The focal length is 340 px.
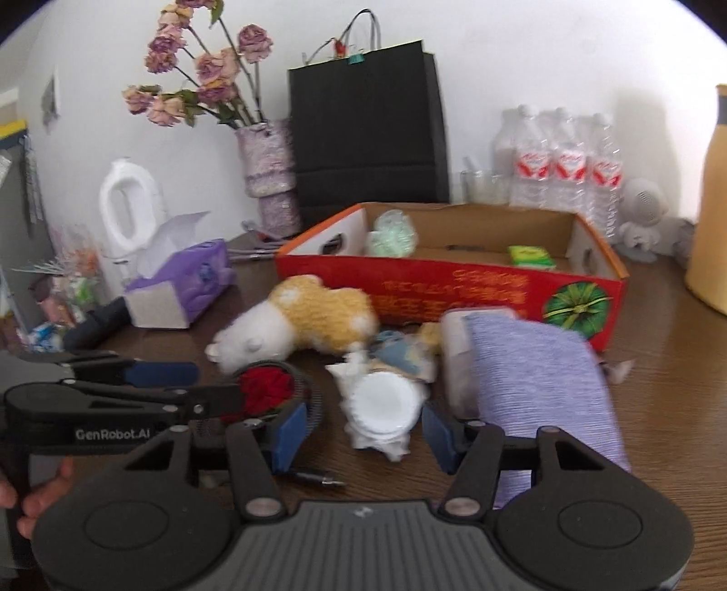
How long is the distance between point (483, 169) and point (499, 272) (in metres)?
0.382

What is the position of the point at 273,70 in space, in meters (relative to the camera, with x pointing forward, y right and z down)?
(0.551, -0.199, -0.554)

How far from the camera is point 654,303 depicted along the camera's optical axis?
30.0cm

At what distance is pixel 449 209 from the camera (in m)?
0.452

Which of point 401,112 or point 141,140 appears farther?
point 141,140

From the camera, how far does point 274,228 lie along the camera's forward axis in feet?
2.130

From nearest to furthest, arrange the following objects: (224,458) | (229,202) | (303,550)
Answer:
(303,550) → (224,458) → (229,202)

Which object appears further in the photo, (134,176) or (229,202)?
(229,202)

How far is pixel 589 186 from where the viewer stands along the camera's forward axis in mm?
415

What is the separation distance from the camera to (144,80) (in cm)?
66.5

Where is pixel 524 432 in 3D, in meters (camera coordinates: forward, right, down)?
(0.155, 0.081, 0.053)

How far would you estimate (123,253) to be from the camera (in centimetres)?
42.4

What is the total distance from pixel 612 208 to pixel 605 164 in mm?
75

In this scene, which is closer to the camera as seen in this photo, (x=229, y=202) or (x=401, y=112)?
(x=401, y=112)

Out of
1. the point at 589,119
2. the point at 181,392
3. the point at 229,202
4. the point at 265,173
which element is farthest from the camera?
the point at 229,202

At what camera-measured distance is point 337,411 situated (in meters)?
0.240

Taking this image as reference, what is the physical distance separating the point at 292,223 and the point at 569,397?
23.65 inches

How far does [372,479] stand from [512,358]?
10.9 cm

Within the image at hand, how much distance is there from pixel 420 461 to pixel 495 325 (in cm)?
9.5

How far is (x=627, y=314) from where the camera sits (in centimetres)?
29.0

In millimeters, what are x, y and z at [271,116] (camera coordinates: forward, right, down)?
(618, -207, -467)

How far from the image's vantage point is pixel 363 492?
0.587 feet

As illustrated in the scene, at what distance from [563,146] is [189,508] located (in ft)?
1.952
